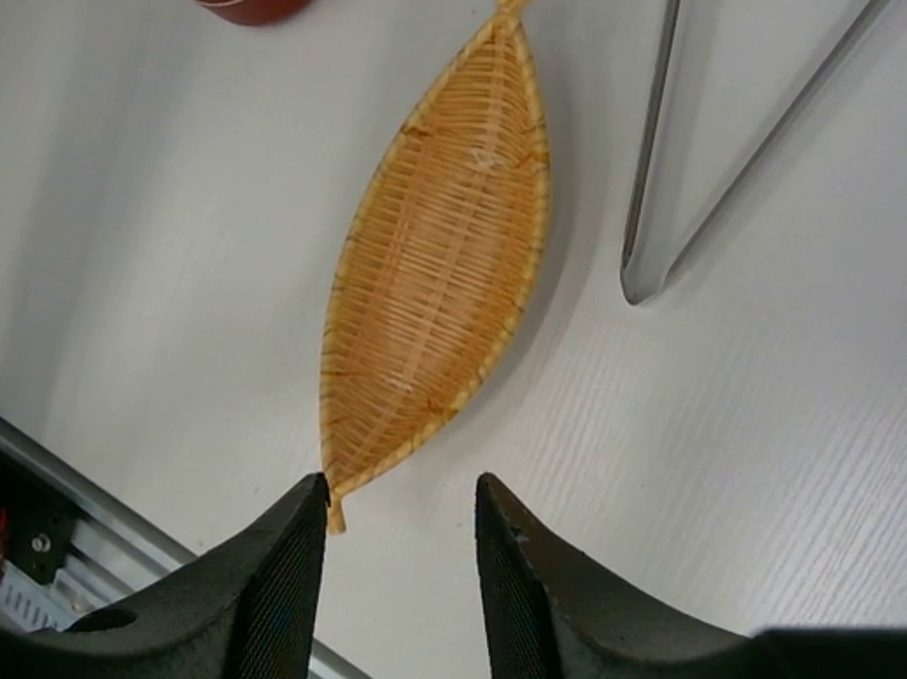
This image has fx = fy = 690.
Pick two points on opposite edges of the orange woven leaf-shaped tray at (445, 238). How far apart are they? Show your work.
True span ~ 25.4 cm
Opposite edges: (332, 531), (527, 42)
Span in the image = sqrt((527 - 332)**2 + (531 - 42)**2) = 526 px
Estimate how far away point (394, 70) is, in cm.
39.0
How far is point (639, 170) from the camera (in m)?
0.336
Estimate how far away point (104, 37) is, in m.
0.481
